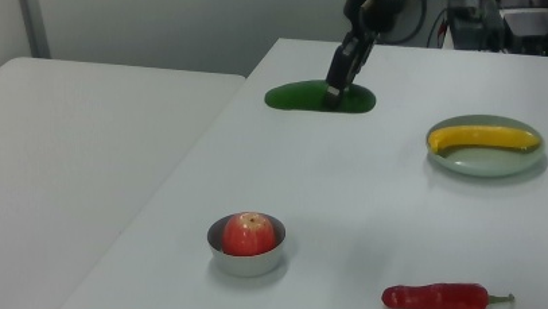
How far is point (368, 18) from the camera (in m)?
1.06
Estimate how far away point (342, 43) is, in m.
1.11
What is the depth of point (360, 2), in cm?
105.2
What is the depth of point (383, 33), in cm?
107.3
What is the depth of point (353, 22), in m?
1.07
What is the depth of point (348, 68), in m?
1.08
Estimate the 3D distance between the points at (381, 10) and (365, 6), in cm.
2.1
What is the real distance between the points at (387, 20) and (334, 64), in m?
0.09
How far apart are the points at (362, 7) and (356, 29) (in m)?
0.03
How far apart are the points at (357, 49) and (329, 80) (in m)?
0.06
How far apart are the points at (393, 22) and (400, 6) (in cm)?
2.3
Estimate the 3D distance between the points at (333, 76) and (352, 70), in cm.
2.8
